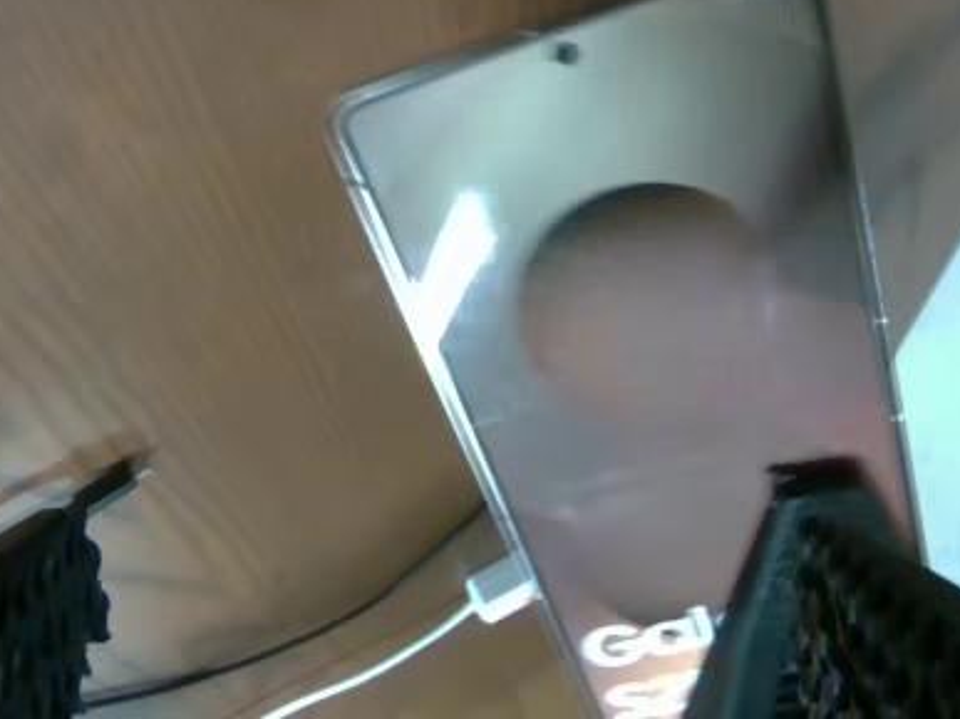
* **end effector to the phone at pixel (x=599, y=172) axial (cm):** 5
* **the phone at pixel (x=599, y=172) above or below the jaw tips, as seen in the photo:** above
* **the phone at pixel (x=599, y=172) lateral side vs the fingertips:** right
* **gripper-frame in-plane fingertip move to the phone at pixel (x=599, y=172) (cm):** 2 to the right, then 3 up
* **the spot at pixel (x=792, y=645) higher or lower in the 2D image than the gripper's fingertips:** lower
